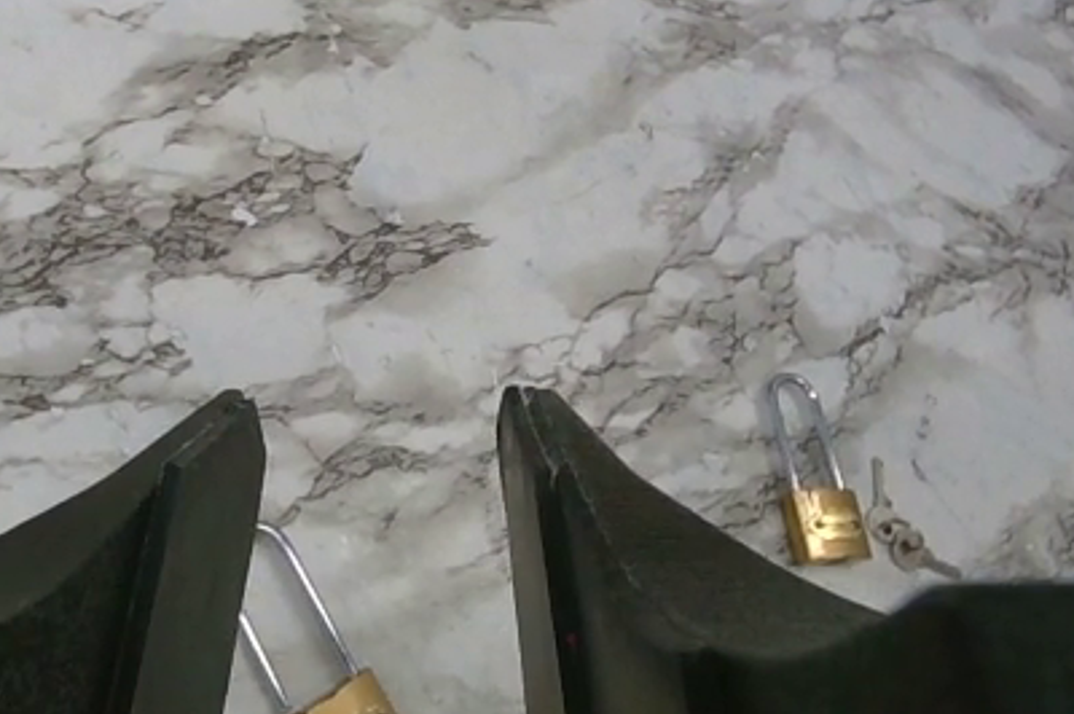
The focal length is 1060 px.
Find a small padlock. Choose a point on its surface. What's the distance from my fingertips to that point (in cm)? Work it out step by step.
Where the fingertips would meet: at (380, 411), depth ≈ 14.9 cm
Small padlock: at (825, 519), depth ≈ 38.2 cm
Forward = object depth − fingertip depth = 38.2 − 14.9 = 23.3 cm
Right of the fingertips ≈ 15.1 cm
Down from the fingertips ≈ 6.9 cm
Total distance = √(forward² + right² + down²) = √(23.3² + 15.1² + 6.9²) = 28.6 cm
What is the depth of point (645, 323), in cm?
40.4
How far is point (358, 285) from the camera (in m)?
0.36
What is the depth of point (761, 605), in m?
0.07
